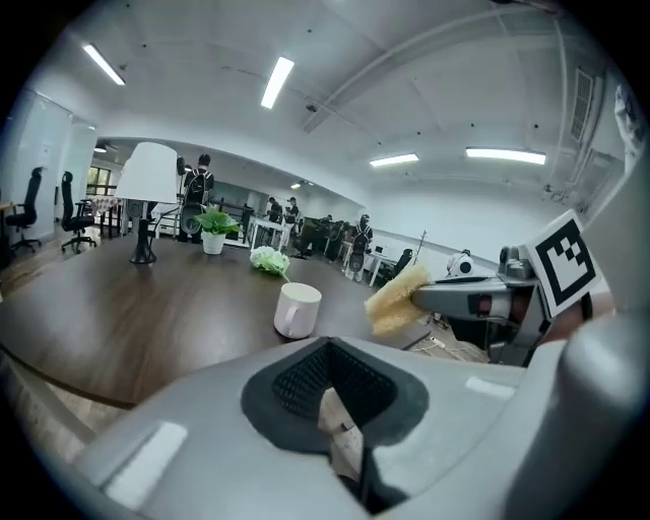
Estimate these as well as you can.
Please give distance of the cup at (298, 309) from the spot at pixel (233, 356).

0.13m

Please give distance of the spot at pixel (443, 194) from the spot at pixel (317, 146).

3.42m

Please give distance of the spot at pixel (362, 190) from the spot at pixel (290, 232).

2.65m

